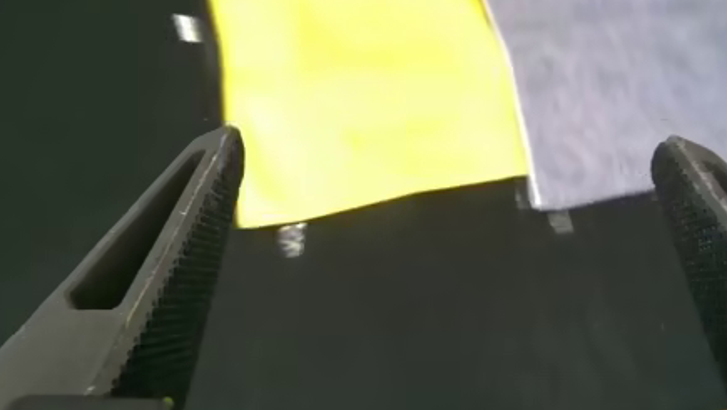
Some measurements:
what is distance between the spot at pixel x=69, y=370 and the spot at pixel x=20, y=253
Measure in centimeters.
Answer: 41.9 cm
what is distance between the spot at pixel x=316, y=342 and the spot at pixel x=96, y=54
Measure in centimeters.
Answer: 31.3 cm
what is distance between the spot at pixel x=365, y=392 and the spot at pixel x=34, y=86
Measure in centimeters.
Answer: 37.2 cm
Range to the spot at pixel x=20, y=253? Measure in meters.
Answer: 0.424 m
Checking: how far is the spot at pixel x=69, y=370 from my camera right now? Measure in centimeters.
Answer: 6.9 cm
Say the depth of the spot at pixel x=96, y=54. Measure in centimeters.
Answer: 48.0 cm
